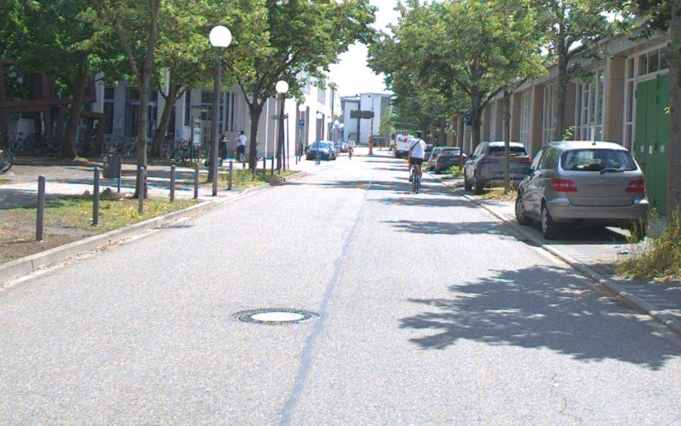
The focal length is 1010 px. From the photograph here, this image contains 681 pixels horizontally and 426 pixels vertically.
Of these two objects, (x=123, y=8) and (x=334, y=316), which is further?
(x=123, y=8)

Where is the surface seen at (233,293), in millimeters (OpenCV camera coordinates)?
(-1020, 736, 9939)

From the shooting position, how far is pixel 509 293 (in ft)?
34.1

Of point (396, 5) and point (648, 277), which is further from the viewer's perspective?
point (396, 5)

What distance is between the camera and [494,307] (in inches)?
373

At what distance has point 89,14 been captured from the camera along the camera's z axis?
23.6 metres

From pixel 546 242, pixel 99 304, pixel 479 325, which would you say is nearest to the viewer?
pixel 479 325

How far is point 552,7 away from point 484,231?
6766mm

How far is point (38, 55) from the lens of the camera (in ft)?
128

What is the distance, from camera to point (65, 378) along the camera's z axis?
21.4 ft

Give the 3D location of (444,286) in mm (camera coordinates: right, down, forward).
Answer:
(1109, 743, 10799)

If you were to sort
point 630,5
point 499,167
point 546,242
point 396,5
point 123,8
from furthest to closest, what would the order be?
point 396,5 > point 499,167 > point 123,8 > point 546,242 > point 630,5

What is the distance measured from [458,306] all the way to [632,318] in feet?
5.28

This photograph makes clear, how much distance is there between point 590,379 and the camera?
665cm

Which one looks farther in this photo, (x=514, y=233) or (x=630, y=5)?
(x=514, y=233)

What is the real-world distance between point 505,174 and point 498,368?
2523 centimetres

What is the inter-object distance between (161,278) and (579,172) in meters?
8.29

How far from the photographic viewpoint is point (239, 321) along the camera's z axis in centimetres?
875

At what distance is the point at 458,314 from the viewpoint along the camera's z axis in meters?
9.08

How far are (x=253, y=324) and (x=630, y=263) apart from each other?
18.9ft

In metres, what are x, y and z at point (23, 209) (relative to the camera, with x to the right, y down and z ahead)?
(-5.11, -0.08, 16.90)

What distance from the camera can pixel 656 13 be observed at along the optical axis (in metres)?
13.9

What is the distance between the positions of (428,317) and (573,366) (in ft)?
6.99
